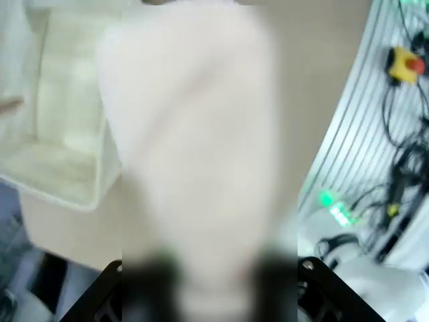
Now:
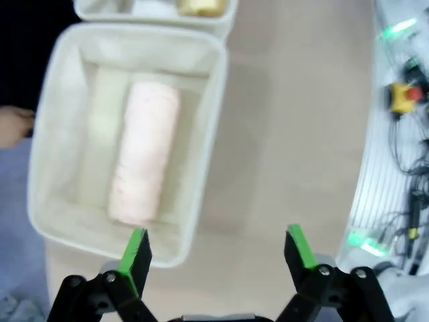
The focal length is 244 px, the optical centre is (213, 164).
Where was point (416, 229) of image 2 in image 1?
[398, 206]
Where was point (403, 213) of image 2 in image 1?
[386, 186]
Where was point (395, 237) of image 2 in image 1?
[370, 208]
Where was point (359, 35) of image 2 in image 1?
out of view
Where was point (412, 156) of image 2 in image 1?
[408, 130]
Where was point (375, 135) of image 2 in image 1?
[367, 94]
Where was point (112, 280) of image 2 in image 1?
on the gripper
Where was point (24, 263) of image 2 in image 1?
hidden
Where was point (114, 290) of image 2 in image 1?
on the gripper
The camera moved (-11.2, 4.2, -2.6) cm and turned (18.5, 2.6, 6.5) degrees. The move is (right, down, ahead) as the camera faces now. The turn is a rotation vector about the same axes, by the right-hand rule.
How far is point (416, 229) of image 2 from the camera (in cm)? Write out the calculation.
In image 1: (398, 206)
Lens distortion: too large to triangulate
Estimated depth ≈ 59.5 cm
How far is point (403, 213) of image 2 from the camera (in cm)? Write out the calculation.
In image 1: (386, 186)
Lens distortion: too large to triangulate
Estimated depth ≈ 62.2 cm
